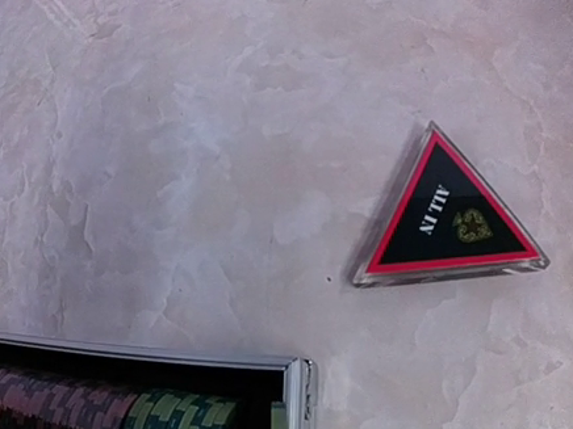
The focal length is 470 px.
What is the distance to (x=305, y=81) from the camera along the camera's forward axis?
0.671ft

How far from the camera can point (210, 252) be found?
18.5cm

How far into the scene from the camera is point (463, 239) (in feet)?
0.49

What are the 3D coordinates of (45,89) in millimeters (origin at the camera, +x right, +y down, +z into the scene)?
(-151, -81, 260)

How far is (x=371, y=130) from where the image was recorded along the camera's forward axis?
0.19m

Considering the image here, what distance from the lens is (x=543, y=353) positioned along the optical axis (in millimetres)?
137

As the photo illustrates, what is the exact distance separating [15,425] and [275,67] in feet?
0.61

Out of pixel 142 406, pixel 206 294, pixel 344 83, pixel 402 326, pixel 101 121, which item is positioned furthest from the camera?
pixel 101 121

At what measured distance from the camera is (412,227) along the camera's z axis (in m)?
0.16

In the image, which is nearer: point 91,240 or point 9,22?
point 91,240

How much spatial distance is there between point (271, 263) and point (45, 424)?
0.332 feet

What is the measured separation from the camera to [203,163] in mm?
202

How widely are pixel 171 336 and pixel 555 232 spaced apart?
15.2cm

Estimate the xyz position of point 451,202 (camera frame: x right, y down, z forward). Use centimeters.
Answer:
(5.8, -0.5, 15.6)

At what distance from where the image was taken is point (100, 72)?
24.8cm

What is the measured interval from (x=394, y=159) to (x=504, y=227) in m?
0.05

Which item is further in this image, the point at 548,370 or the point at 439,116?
the point at 439,116

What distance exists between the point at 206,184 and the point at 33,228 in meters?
0.10

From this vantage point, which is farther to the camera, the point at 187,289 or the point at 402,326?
the point at 187,289

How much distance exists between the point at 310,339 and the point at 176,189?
0.292 ft

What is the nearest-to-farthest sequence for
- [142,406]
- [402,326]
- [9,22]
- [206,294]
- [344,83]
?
1. [142,406]
2. [402,326]
3. [206,294]
4. [344,83]
5. [9,22]

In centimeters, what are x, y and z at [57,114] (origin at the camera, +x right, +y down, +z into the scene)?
(-13.3, -6.0, 24.6)

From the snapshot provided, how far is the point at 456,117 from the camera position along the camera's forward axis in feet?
0.58
